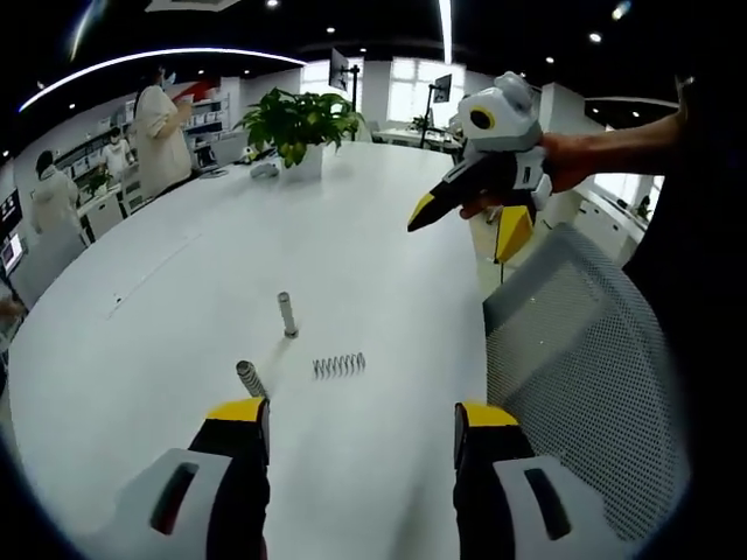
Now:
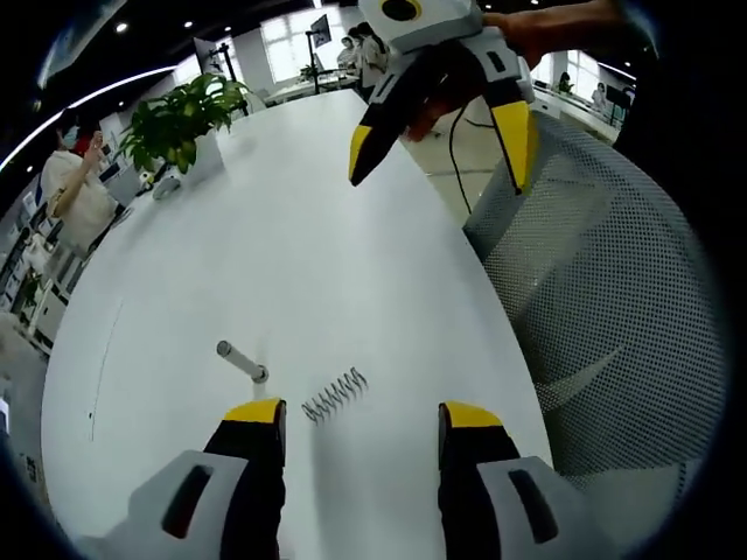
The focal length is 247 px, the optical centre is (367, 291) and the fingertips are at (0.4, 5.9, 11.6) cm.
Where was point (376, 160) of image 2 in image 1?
[428, 221]
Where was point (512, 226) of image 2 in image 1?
[521, 313]
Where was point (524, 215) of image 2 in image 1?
[531, 306]
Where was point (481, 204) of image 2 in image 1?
[503, 289]
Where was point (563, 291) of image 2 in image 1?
[550, 382]
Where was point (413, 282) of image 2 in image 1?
[429, 323]
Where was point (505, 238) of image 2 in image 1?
[513, 322]
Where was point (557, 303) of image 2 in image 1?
[543, 393]
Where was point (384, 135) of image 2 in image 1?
[441, 206]
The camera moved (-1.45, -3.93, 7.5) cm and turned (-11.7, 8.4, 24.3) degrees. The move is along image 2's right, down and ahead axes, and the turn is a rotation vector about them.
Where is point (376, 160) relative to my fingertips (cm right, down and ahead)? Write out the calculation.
Match in image 1: (428, 221)
Lens distortion: too large to triangulate
Estimated depth ≈ 16.9 cm
Right of the camera ≈ 0.7 cm
Down from the camera ≈ -10.0 cm
Offset = (right, down, depth) - fingertips = (0.7, -10.0, 16.9) - (0.4, 5.9, 11.6) = (0.3, -15.9, 5.3) cm
If I closed now, would that point be between the fingertips? no
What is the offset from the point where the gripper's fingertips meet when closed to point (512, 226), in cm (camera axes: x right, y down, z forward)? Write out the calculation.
Match in image 1: (521, 313)
Lens distortion: large, but it has little effect on this depth
Without the rotation = (521, 313) rotated by (11.7, -8.4, -24.3) degrees = (464, 209)
Shift in x = 464 - 512 = -48 px
Pixels from centre = 464 - 367 = 97 px
Depth = (focal length * move right - pixels from centre * move ahead) / shift = (247 * (-1.45) - 97 * 7.5) / (-48) = (-358.15 - 727.5) / (-48) = -1085.65 / (-48) = 22.6 cm
Right of the camera ≈ 15.7 cm
Down from the camera ≈ -7.0 cm
Offset = (right, down, depth) - fingertips = (15.7, -7.0, 22.6) - (0.4, 5.9, 11.6) = (15.3, -12.9, 11.0) cm
If I closed now, would that point be between the fingertips? no
